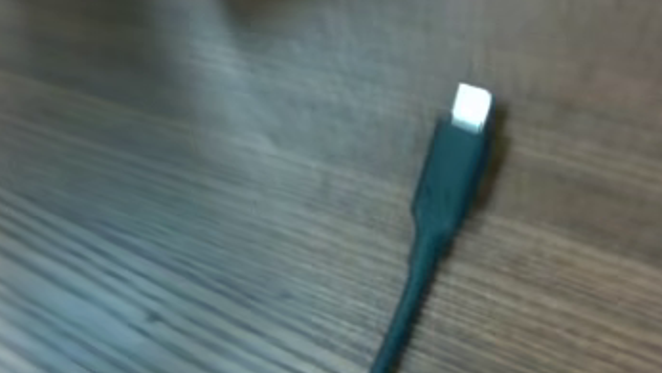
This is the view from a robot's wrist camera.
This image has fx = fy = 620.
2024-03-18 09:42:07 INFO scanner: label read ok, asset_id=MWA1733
the depth at the spot at (442, 213), in centimetres? Approximately 13.6 centimetres.
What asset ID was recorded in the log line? MWA1733
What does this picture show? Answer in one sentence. It shows the end of a dark cable with a shiny metal connector, lying on a wood-grain surface.
Between the spot at (645, 280) and the spot at (27, 132), which is further from where the shot was taken? The spot at (27, 132).
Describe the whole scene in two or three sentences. A dark cable with a silver metal tip lies on a brownish-grey surface with a striped wood grain. The image is blurry, and pale light reflects off the surface on the left side. Nothing else can be clearly made out.
Tell me the distance between the camera and the spot at (308, 230). Answer in centimetres. Approximately 15.3 centimetres.
Depth reading at the metal-tipped plug at pixel (469, 106), in centimetres? Approximately 13.3 centimetres.
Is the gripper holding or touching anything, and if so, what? No gripper is visible.
